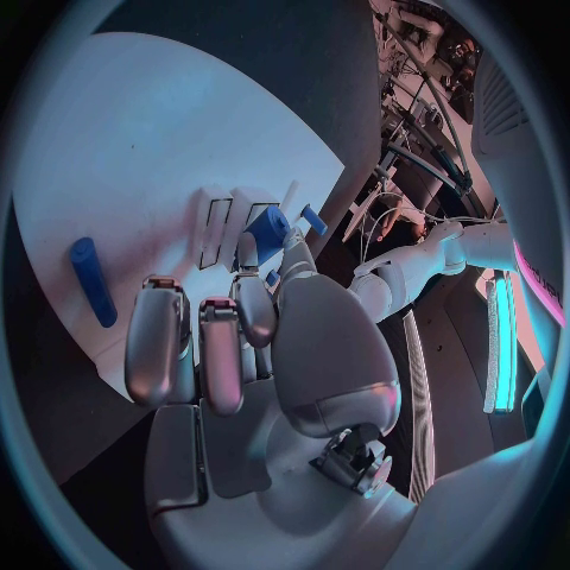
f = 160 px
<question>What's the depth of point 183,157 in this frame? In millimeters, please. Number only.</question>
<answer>69</answer>
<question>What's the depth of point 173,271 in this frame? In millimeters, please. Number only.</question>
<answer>115</answer>
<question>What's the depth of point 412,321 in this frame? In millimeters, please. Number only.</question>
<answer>2309</answer>
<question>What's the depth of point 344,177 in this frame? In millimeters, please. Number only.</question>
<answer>320</answer>
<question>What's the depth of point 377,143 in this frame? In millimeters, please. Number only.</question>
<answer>331</answer>
